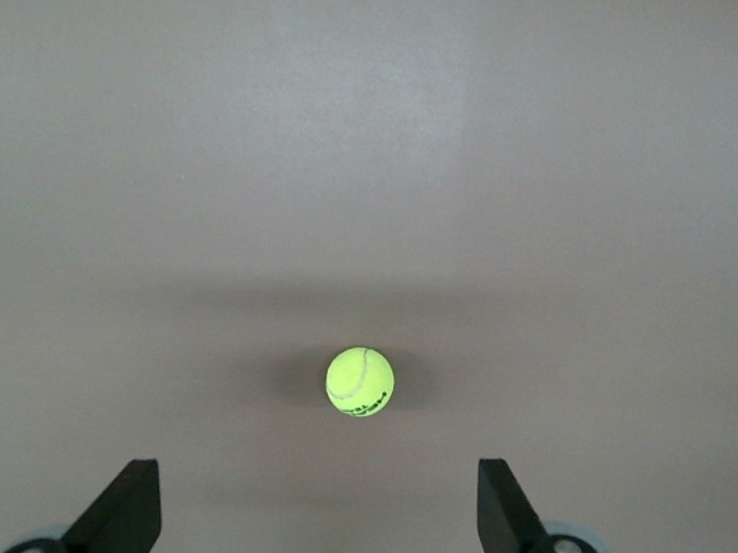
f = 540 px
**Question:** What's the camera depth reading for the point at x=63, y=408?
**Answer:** Depth: 0.572 m.

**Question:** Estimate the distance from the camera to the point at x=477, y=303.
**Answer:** Depth: 0.567 m.

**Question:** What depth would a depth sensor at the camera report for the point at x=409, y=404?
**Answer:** Roughly 0.584 m from the viewpoint.

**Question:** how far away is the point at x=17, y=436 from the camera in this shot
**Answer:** The camera is 0.576 m from the point at x=17, y=436.

